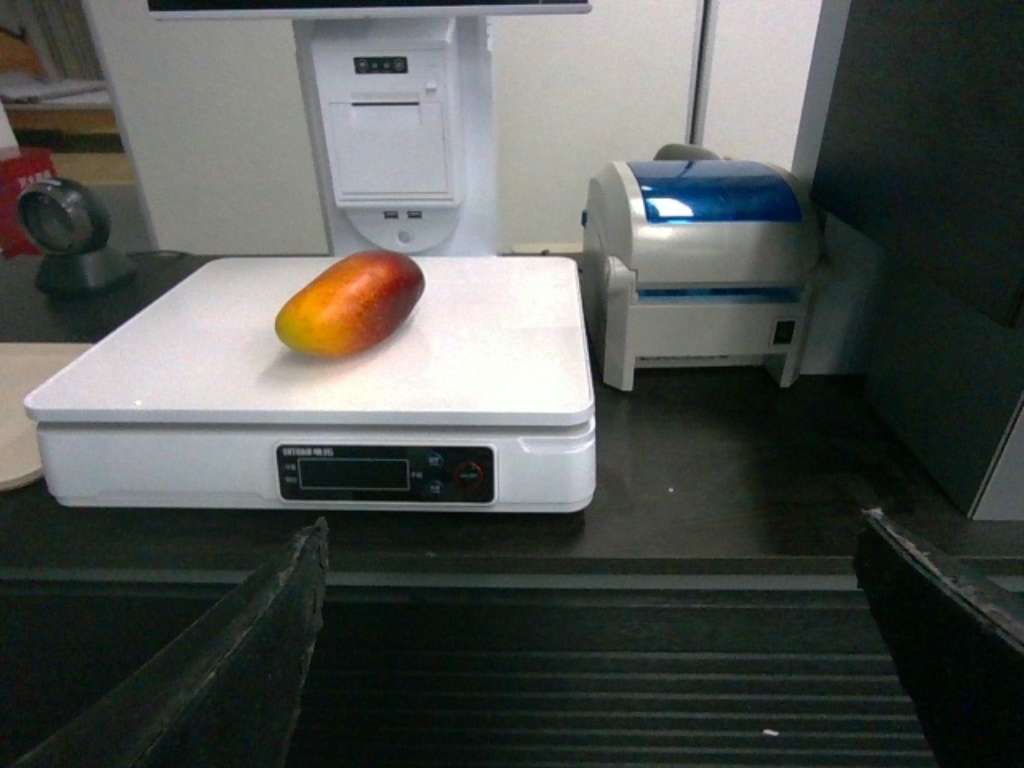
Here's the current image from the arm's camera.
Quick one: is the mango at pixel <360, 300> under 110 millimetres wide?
yep

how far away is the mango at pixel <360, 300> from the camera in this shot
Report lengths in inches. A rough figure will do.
Estimated at 17 inches.

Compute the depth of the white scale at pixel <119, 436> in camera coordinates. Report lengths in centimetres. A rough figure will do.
Roughly 39 centimetres.

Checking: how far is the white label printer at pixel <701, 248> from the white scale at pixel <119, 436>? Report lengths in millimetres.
Close to 432 millimetres.

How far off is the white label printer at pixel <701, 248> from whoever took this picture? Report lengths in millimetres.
Roughly 513 millimetres.

